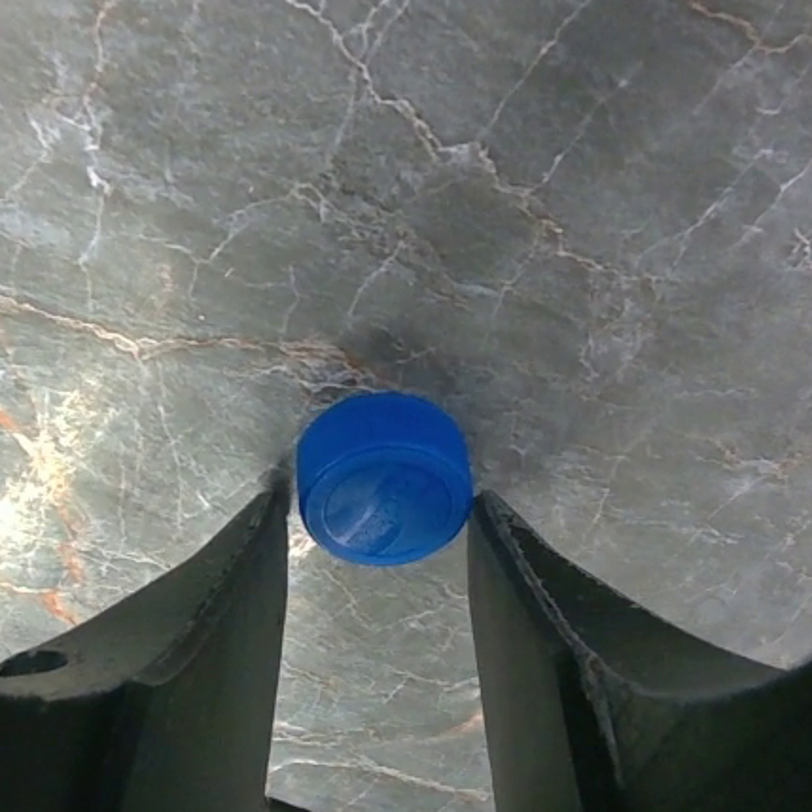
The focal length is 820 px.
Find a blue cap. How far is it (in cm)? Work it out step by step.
Pixel: (381, 455)
Endpoints: (298, 478), (470, 478)
Size in pixels = 470 - 298 = 172 px
Actual size ≈ 2.7 cm
Depth = focal length * actual size / size in pixels = 820 * 2.7 / 172 = 12.9 cm
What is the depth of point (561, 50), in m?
0.105
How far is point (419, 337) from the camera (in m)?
0.131
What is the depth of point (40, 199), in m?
0.113
